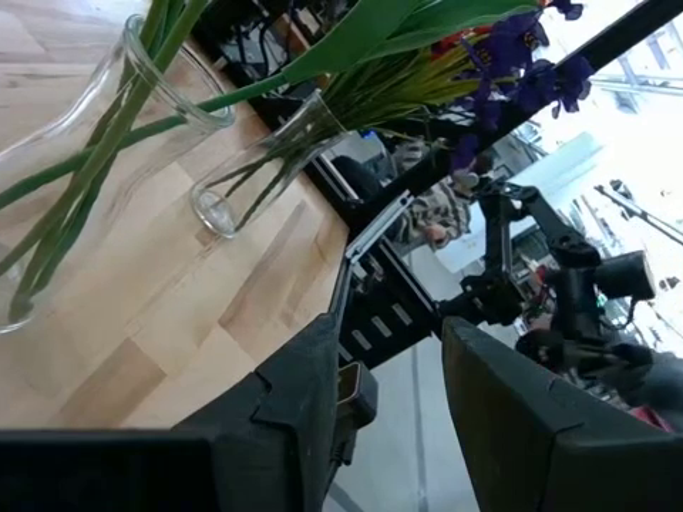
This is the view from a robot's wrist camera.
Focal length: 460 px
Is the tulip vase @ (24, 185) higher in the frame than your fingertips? Yes.
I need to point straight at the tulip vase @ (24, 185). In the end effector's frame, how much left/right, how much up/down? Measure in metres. Go 0.132 m left and 0.024 m up.
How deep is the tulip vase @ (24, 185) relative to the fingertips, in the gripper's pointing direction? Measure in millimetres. About 70 mm, forward only.
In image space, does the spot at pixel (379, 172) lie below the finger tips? No.
